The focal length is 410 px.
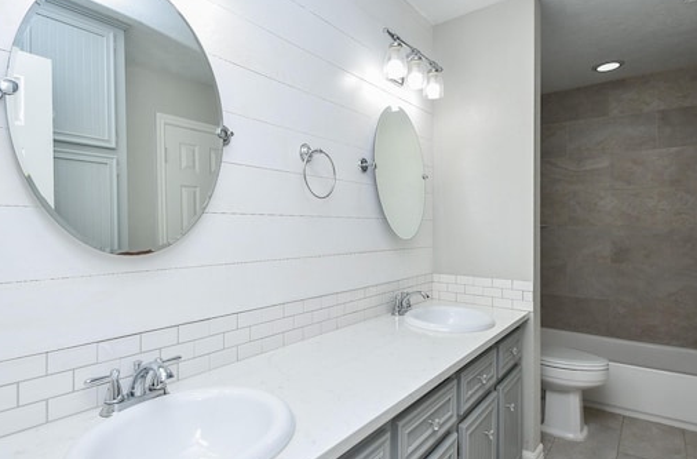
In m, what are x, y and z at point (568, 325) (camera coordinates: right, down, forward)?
(1.94, 0.85, 3.66)

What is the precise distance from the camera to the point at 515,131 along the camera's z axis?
2196mm

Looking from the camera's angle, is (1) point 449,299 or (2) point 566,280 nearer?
(1) point 449,299

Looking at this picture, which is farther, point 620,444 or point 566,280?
point 566,280

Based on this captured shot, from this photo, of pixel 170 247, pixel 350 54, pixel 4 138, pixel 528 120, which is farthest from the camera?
pixel 528 120

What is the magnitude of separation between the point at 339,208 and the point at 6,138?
3.78ft

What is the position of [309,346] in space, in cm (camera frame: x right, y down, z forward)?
(-15, 43, 149)

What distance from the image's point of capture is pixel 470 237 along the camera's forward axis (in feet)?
7.73

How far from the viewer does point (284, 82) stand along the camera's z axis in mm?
1477

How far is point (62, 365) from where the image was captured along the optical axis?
0.90 metres

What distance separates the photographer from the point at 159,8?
42.9 inches

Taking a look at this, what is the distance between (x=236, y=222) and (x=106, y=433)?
2.19 ft

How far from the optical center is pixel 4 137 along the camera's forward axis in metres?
0.82

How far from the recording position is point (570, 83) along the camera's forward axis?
3.48 m

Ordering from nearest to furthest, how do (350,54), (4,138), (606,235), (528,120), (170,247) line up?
(4,138) → (170,247) → (350,54) → (528,120) → (606,235)

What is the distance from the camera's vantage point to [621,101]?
3.40 metres

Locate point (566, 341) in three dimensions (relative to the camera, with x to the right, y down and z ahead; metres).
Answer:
(1.90, 0.97, 3.61)

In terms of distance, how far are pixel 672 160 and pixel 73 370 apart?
13.0 feet

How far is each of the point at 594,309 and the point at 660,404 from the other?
3.04 ft

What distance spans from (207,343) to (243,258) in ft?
0.94

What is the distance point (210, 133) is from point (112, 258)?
46 centimetres

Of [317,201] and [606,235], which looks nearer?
[317,201]

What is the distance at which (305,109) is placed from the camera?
1.57 metres
